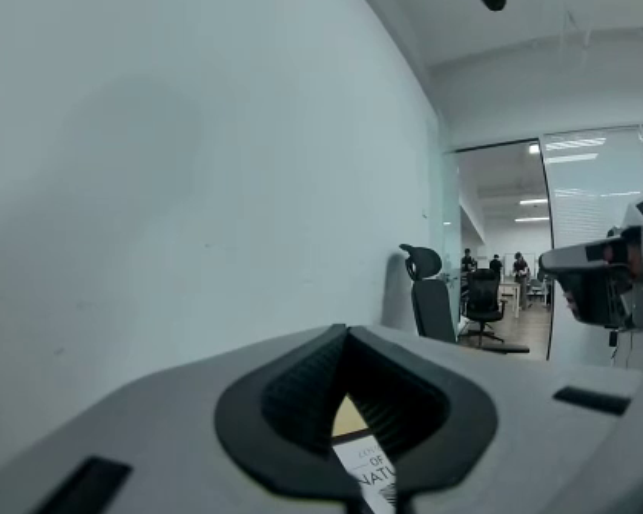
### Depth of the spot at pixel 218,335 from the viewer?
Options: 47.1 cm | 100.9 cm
47.1 cm

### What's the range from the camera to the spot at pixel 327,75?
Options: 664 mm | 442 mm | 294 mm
664 mm

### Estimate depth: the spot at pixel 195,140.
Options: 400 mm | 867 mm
400 mm

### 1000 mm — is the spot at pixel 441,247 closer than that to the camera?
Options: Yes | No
No

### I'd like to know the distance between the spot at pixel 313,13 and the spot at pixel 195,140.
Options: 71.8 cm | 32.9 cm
71.8 cm

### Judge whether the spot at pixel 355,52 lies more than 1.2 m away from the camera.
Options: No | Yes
No

